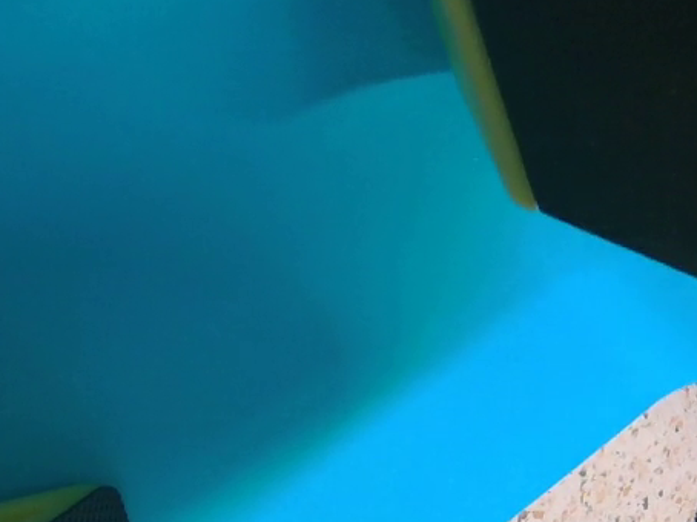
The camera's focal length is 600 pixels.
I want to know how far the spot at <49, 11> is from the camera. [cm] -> 8.7 cm
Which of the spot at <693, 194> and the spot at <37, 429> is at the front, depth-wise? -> The spot at <693, 194>
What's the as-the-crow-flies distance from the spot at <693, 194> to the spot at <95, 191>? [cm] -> 8.0 cm
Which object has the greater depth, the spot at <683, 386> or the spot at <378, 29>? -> The spot at <683, 386>
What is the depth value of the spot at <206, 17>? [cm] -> 9.7 cm
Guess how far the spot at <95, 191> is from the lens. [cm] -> 9.2 cm
